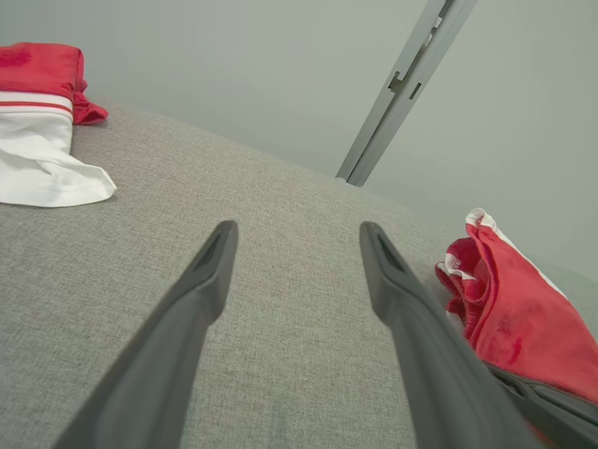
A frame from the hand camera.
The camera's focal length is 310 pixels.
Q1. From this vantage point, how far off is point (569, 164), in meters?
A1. Somewhere near 0.729 meters.

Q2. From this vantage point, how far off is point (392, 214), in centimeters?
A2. About 39.7 centimeters.

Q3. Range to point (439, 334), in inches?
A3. 2.6 inches, roughly.

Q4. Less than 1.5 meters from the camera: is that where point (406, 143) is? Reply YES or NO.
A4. YES

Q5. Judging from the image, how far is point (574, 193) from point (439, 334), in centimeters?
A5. Best guess: 99.2 centimeters.

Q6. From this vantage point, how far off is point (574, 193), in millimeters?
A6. The depth is 779 millimeters.

